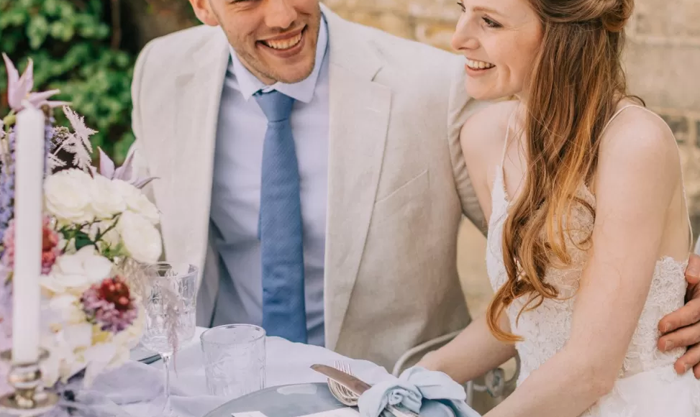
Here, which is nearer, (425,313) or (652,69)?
(425,313)

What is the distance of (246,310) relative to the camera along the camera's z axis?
2.82m

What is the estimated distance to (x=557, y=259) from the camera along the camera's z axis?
7.06ft

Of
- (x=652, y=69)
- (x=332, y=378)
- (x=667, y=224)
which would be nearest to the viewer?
(x=332, y=378)

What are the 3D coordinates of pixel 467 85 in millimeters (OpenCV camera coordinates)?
(237, -248, 2280)

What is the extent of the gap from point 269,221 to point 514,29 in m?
0.79

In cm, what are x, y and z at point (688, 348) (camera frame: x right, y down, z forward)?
(65, 27, 220)

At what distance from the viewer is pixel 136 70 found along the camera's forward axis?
9.46ft

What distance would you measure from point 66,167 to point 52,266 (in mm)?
396

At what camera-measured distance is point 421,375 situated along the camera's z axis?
5.77ft

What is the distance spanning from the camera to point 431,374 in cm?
176

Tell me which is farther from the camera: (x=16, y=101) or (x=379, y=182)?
(x=379, y=182)

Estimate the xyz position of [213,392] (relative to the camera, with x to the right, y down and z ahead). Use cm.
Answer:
(-22, 30, 185)

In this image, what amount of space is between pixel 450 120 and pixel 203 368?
93 centimetres

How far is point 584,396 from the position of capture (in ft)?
6.83

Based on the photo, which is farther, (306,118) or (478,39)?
(306,118)

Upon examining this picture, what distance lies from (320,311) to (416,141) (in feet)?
1.54

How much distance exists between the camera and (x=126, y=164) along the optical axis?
162 centimetres

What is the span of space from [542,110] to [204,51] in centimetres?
102

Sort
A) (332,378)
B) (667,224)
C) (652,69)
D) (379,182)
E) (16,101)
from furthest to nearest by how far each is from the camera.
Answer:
(652,69) > (379,182) > (667,224) > (332,378) > (16,101)

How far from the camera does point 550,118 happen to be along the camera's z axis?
2.17 metres

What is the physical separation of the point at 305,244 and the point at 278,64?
431 millimetres

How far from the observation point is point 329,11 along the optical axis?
2.78 m
